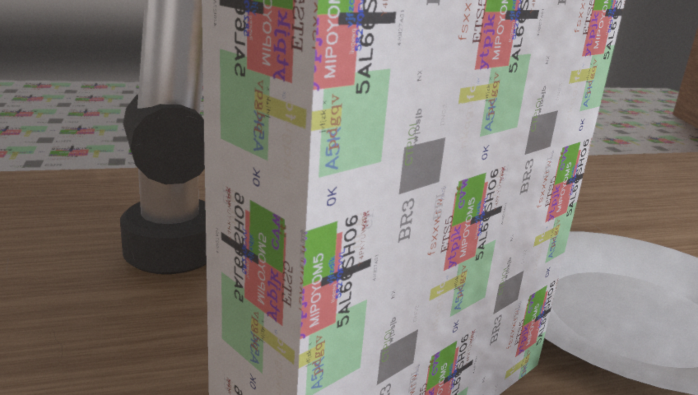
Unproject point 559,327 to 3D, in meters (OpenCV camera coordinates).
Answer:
(0.136, 0.085, 0.387)

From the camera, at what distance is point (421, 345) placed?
0.255 metres

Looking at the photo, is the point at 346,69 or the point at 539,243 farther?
the point at 539,243

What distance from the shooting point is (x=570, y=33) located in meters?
0.257

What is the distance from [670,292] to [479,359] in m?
0.234

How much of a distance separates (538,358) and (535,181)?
0.445 feet

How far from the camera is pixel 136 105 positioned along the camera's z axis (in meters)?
0.415

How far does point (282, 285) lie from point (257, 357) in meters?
0.039

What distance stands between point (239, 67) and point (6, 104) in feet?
13.385

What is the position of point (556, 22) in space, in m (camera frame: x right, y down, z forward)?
(0.085, -0.072, 0.245)

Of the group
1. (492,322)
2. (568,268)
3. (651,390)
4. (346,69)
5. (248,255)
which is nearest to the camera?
(346,69)

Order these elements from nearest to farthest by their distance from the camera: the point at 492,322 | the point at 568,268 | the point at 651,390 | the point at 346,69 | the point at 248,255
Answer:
1. the point at 346,69
2. the point at 248,255
3. the point at 492,322
4. the point at 651,390
5. the point at 568,268

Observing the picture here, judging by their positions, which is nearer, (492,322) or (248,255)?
(248,255)

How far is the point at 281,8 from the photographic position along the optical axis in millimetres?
168

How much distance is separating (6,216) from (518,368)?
42.0 cm

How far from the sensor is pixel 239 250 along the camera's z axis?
0.214 m

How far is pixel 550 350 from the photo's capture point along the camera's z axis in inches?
14.98

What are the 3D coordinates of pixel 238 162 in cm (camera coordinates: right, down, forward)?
(-3.7, -1.2, 20.2)

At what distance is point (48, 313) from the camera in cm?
37.7

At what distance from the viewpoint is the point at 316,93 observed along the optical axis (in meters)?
0.167

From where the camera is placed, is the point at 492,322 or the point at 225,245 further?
the point at 492,322

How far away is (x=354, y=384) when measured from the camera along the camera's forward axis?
0.752ft

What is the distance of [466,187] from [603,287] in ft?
0.882
